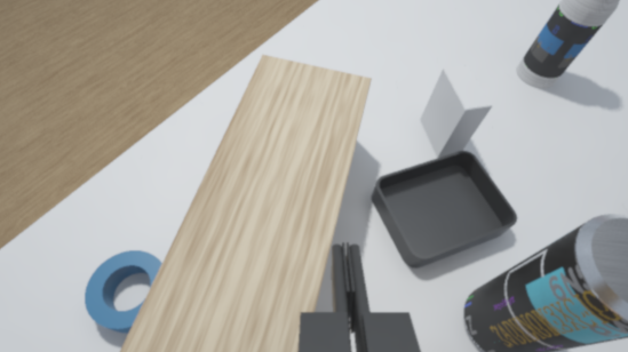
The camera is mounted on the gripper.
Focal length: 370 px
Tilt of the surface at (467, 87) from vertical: 90 degrees
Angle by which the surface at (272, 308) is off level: 0 degrees
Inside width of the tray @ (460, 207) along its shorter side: 7.3 cm
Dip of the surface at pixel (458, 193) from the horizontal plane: 0 degrees
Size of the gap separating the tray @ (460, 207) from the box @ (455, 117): 1.0 cm
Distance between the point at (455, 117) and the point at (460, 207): 7.8 cm
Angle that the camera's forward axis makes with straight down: 32 degrees
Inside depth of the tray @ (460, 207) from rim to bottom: 2.0 cm
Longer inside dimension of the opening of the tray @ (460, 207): 9.3 cm
